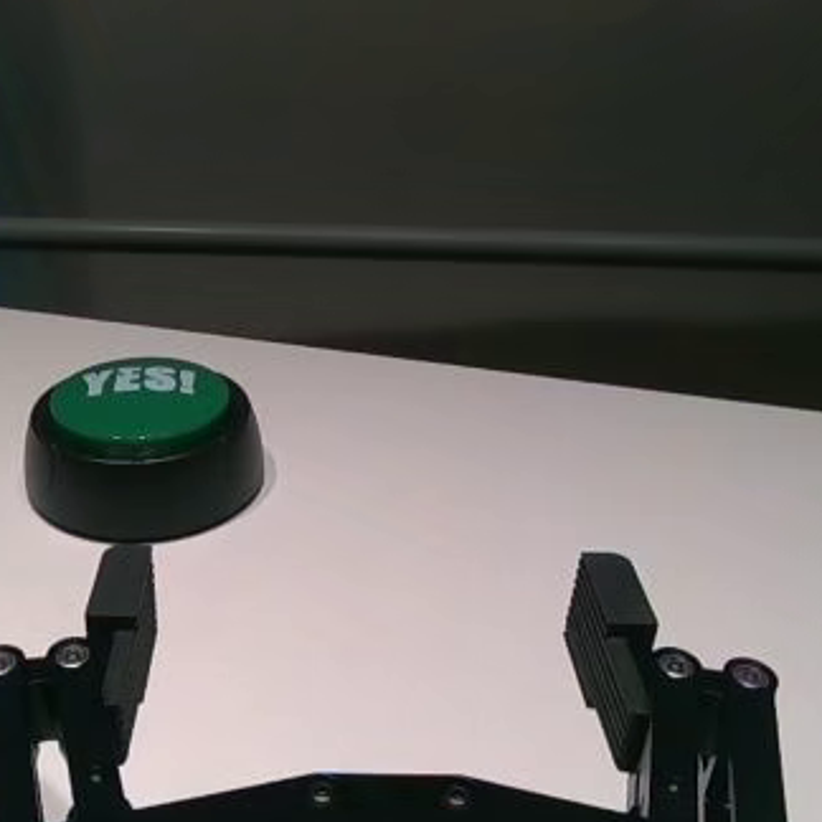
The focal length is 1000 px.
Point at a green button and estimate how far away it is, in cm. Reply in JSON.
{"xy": [145, 447], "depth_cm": 33.3}
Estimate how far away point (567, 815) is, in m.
0.12
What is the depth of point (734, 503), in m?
0.37
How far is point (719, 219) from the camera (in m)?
0.85
